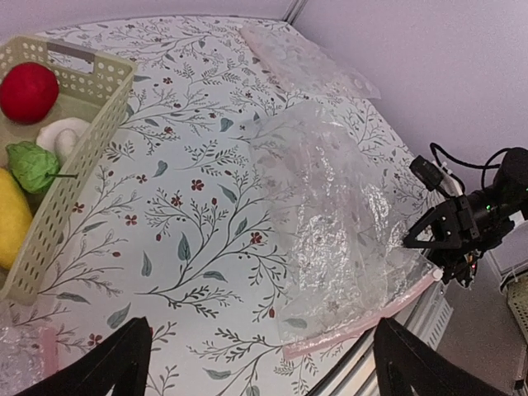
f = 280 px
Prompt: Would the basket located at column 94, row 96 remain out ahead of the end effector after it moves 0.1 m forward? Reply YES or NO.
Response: YES

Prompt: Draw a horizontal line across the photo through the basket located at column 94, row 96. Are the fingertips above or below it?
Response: In the photo, the fingertips are below the basket located at column 94, row 96.

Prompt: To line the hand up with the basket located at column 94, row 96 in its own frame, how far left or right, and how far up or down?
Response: Aligning the claw with the basket located at column 94, row 96 in the gripper frame takes 0.228 m to the left and 0.069 m up.

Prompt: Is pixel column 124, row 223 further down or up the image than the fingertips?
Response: Pixel column 124, row 223 is further up in the image.

